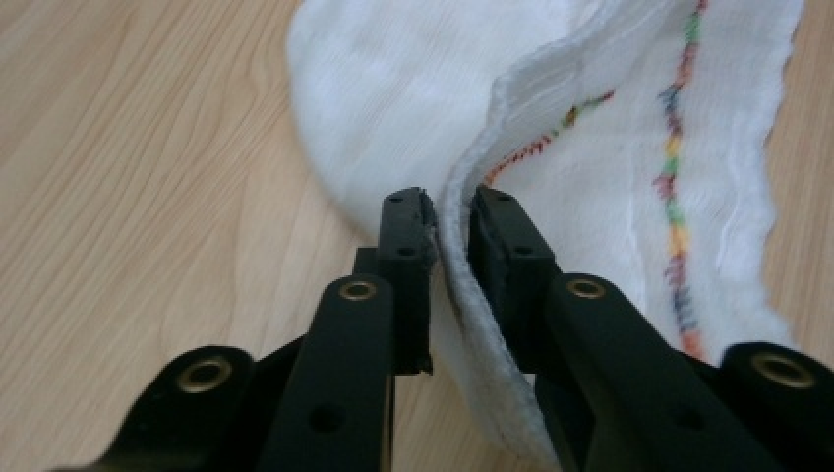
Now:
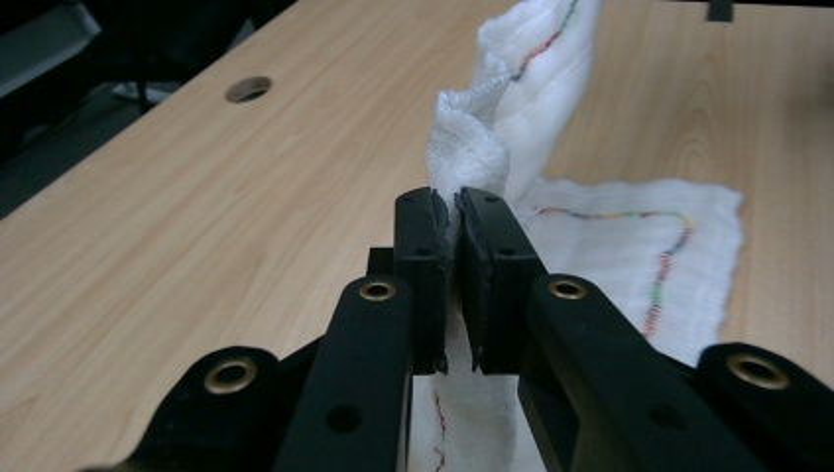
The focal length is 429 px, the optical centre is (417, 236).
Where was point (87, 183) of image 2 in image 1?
out of view
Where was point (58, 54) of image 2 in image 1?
out of view
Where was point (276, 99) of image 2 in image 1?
out of view
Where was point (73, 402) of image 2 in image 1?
out of view
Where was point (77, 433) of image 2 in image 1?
out of view
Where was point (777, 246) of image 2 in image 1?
out of view
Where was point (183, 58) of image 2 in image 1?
out of view
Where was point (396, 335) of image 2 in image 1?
on the gripper
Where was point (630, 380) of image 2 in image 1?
on the gripper
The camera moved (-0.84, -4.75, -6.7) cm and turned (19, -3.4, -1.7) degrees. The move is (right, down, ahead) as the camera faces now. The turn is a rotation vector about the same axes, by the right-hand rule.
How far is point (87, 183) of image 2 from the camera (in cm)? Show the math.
Same point in image 1: out of view, so can't triangulate
Depth ≈ 36.8 cm
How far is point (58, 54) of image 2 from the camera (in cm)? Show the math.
Same point in image 1: out of view, so can't triangulate
Depth ≈ 164.8 cm
